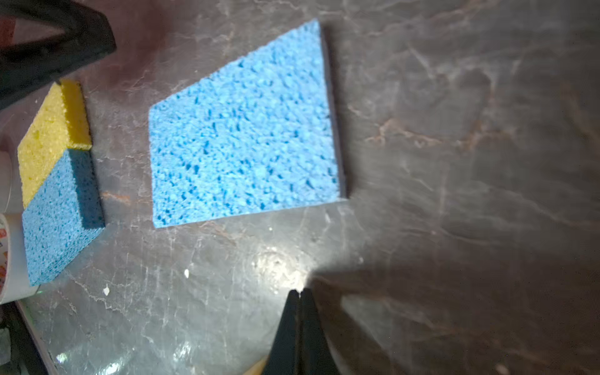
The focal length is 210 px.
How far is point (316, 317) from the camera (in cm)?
7.6
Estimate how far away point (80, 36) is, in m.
0.111
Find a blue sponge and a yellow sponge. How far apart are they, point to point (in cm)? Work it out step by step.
Blue sponge: pixel (242, 147), depth ≈ 10.5 cm
Yellow sponge: pixel (59, 129), depth ≈ 19.8 cm
Offset across the image ≈ 19.8 cm
Depth offset = 19.8 − 10.5 = 9.3 cm
Total distance = √(offset across the image² + depth offset²) = √(19.8² + 9.3²) = 21.9 cm
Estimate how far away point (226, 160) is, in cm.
10.9
